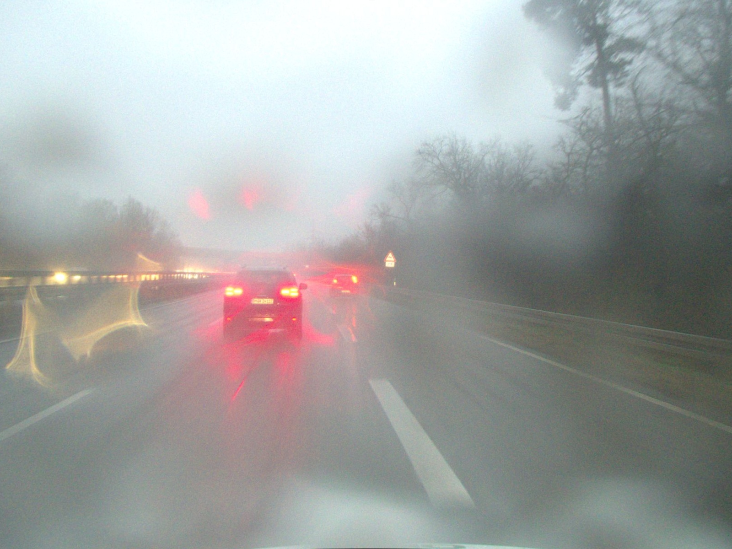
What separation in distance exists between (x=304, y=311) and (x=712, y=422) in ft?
31.0

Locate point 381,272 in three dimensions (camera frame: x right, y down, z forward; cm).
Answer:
(104, -14, 5054)

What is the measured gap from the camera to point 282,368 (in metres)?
15.8

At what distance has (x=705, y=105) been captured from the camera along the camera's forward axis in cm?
2475

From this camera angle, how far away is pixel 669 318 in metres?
28.6

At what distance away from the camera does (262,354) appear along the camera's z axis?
15.7m

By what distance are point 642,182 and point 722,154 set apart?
8.86 feet

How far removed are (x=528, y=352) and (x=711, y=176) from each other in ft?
44.0

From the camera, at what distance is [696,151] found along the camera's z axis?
26.9 metres

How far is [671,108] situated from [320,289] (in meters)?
15.4

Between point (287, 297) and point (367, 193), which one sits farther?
point (367, 193)

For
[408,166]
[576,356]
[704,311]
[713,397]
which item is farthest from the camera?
[408,166]

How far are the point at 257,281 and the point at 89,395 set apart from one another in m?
6.78

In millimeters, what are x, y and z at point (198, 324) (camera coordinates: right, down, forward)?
(-3574, 1022, 15806)

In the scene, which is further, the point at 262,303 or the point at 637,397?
the point at 262,303

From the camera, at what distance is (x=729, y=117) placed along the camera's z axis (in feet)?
79.9

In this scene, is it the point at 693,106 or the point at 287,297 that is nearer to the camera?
the point at 287,297

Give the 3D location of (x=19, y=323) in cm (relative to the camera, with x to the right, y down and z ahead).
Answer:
(-894, 121, 1909)

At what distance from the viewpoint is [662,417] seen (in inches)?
339

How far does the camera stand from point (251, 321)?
51.7 feet

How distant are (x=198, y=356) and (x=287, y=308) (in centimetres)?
210

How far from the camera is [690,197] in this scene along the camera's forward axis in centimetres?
2723

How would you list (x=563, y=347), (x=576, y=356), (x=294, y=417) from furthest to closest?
(x=563, y=347) → (x=576, y=356) → (x=294, y=417)
